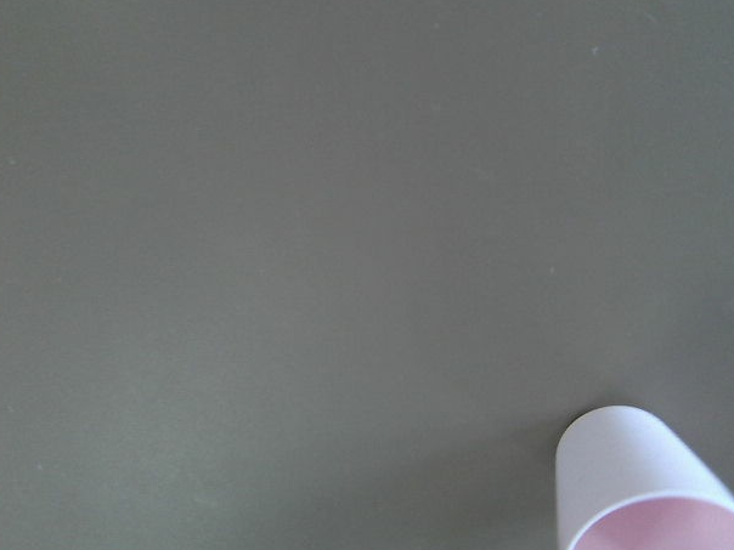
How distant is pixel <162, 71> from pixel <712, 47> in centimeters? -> ~26.8 centimetres
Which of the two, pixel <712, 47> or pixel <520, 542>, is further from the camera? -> Pixel <520, 542>
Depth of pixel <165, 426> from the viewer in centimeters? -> ~33.2 centimetres
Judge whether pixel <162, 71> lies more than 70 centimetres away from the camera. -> No
